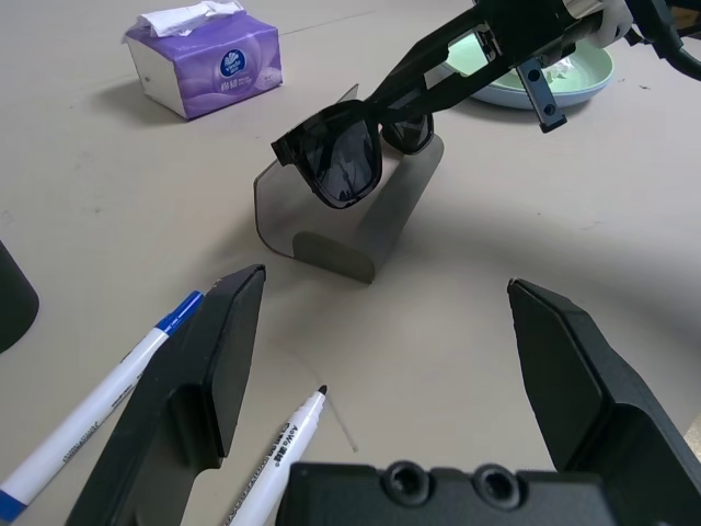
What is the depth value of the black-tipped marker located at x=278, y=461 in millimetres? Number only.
196
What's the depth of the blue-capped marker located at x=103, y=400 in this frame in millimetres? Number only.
214
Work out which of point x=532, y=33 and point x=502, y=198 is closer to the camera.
point x=532, y=33
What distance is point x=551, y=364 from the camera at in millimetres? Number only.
99
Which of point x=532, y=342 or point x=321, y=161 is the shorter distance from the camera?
point x=532, y=342
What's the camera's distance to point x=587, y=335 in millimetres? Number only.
91
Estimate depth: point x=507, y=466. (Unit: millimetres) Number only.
204
